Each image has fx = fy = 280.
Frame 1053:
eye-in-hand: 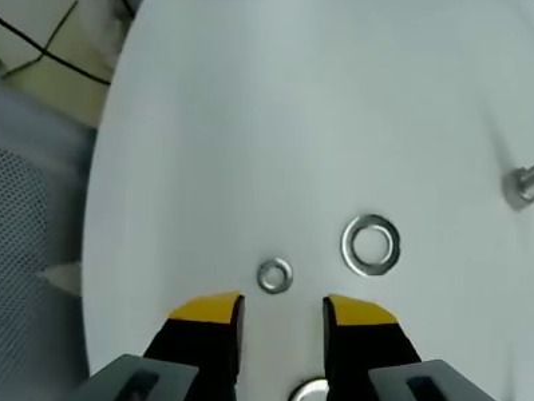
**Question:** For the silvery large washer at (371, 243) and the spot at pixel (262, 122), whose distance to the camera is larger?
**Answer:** The spot at pixel (262, 122).

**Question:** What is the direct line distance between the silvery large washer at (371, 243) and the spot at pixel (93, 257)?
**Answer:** 0.170 m.

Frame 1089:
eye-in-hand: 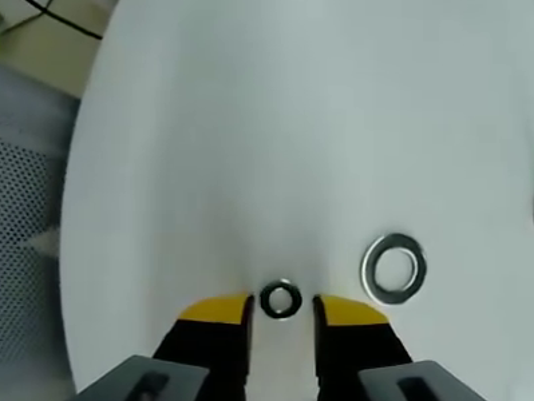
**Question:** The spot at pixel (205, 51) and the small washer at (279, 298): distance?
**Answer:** 0.141 m.

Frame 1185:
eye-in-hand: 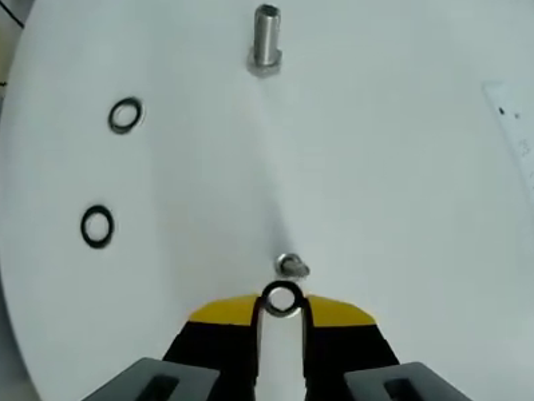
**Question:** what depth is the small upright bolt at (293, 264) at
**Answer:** 0.192 m.

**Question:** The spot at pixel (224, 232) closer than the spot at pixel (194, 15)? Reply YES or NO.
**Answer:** YES.

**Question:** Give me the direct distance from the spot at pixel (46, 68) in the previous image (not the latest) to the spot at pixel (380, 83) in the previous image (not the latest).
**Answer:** 1.549 m.

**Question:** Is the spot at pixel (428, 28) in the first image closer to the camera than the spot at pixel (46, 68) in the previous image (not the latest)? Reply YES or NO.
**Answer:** YES.

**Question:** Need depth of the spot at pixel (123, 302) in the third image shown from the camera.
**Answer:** 0.187 m.

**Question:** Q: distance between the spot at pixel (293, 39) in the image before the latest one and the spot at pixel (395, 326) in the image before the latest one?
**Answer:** 0.167 m.

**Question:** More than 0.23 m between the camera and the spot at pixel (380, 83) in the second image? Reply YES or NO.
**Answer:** NO.

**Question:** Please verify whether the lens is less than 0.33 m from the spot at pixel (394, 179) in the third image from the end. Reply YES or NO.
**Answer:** YES.

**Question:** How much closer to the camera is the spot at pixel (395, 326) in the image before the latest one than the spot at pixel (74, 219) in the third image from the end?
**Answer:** 0.048 m.

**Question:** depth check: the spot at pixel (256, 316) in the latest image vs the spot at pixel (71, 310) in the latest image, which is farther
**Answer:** The spot at pixel (71, 310) in the latest image.

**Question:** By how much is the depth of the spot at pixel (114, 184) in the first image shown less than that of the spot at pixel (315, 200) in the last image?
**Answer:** 0.039 m.

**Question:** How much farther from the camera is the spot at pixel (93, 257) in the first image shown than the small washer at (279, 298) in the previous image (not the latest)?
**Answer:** 0.032 m.

